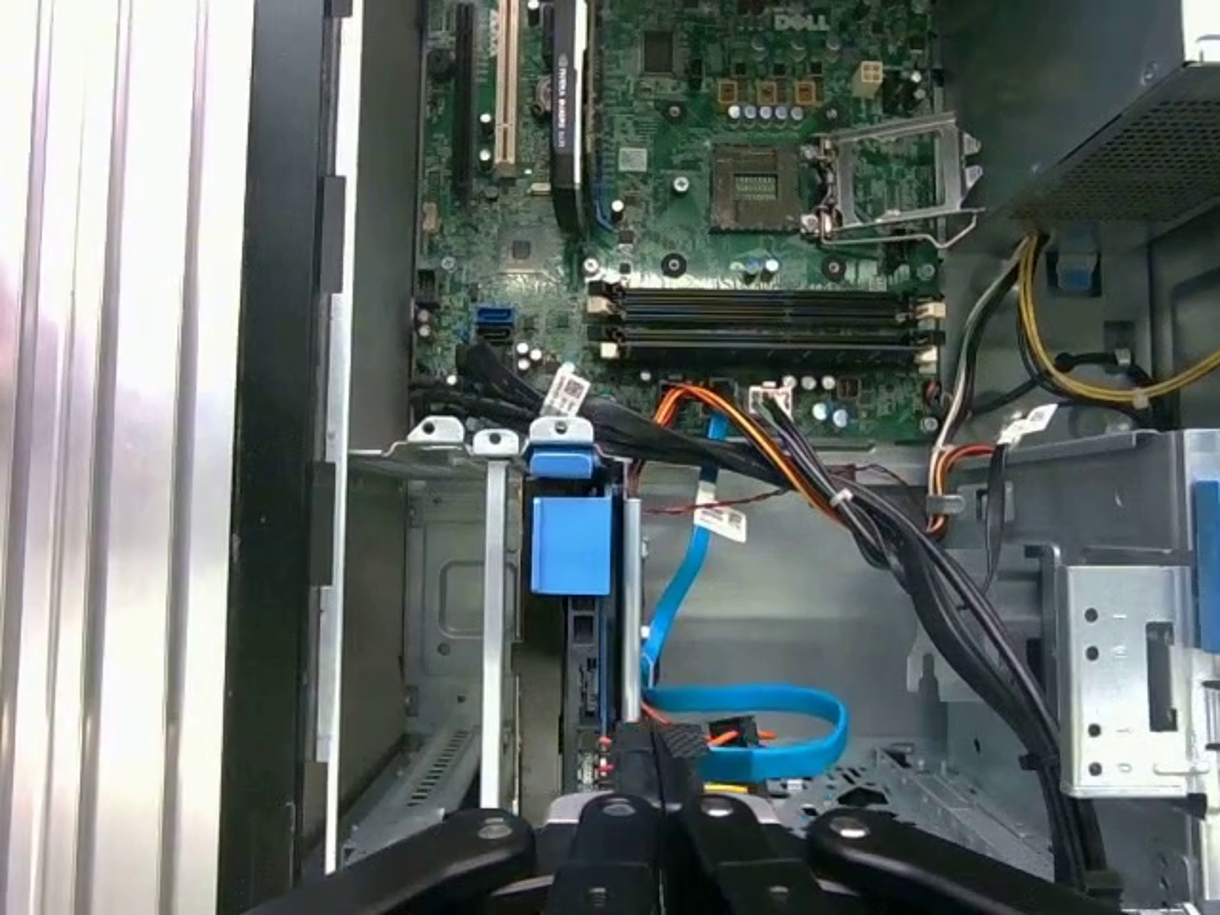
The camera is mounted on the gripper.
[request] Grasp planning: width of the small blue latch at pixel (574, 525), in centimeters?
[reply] 2.1 cm wide.
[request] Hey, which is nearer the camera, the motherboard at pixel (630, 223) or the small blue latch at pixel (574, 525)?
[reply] Looks like the small blue latch.
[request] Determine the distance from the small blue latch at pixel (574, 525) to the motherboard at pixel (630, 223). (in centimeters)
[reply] approx 19.9 cm
